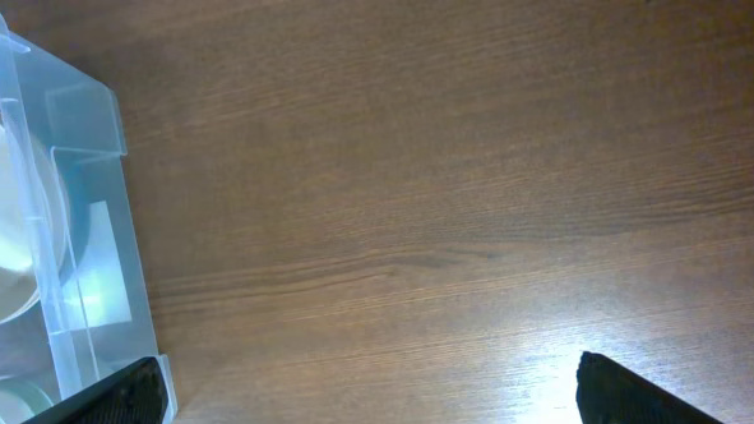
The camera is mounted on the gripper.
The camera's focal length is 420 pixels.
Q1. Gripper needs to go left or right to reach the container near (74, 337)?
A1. left

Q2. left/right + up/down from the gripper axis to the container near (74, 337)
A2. 206 mm left, then 122 mm down

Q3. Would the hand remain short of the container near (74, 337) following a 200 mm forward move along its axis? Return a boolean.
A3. false

